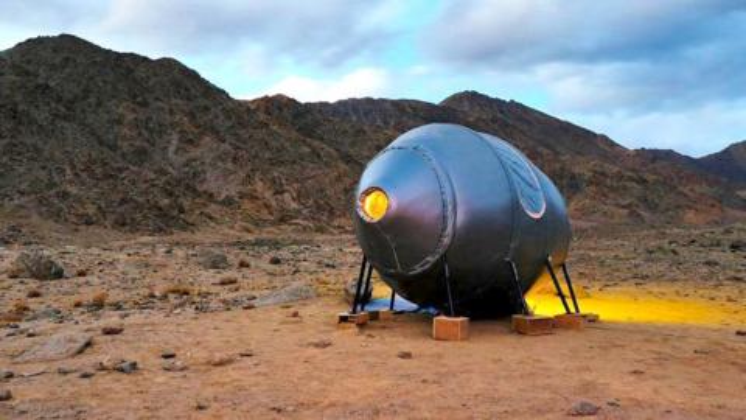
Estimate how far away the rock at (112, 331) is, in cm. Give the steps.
Opposite edges: (100, 330), (124, 330)
Actual span ≈ 35.9 cm
Apparent span = 124 − 100 = 24 px
Focal length ≈ 770 px
Distance = focal length × actual span / apparent span = 770 × 35.9 / 24 = 1151.8 cm
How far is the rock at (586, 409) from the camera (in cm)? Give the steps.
Opposite edges: (569, 409), (600, 409)
Actual span ≈ 31.0 cm
Apparent span = 600 − 569 = 31 px
Distance = focal length × actual span / apparent span = 770 × 31.0 / 31 = 770.0 cm
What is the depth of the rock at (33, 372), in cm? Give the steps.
Opposite edges: (19, 375), (47, 370)
Actual span ≈ 33.6 cm
Apparent span = √((47 − 19)² + (375 − 370)²) = 28 px
Distance = focal length × actual span / apparent span = 770 × 33.6 / 28 = 924.0 cm
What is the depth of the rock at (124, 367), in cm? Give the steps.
Opposite edges: (113, 367), (138, 367)
Actual span ≈ 29.9 cm
Apparent span = 138 − 113 = 25 px
Distance = focal length × actual span / apparent span = 770 × 29.9 / 25 = 920.9 cm
